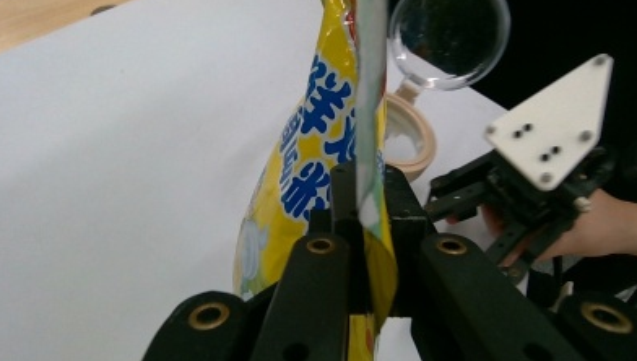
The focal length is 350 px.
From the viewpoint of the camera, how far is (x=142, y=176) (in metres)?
0.280

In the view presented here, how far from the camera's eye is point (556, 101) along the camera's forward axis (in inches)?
8.11

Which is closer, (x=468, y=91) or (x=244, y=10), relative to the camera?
(x=244, y=10)

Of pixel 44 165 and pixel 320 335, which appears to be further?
pixel 44 165

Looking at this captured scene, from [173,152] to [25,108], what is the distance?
11.6 centimetres

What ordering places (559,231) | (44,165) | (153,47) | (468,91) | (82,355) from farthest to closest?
(468,91)
(153,47)
(44,165)
(559,231)
(82,355)

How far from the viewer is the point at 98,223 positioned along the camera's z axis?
0.251 metres

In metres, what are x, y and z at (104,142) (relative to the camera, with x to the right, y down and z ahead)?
(-0.172, -0.031, 0.288)

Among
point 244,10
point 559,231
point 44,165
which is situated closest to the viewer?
point 559,231

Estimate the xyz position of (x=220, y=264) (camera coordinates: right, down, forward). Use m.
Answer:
(-0.072, 0.061, 0.259)

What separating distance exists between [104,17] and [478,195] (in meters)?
0.398

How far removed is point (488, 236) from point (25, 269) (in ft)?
1.228

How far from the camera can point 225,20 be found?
41.9 centimetres

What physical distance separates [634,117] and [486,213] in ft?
2.551

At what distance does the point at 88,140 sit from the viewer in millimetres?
285

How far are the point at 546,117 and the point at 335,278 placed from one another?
0.200m

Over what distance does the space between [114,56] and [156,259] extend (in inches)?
8.39

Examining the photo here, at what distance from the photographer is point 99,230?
0.248 m

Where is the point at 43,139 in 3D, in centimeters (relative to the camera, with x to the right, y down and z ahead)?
(-21.1, -3.2, 27.5)

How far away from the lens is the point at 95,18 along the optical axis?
36.2 cm

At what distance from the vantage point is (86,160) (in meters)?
0.275

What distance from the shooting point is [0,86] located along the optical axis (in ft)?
0.952
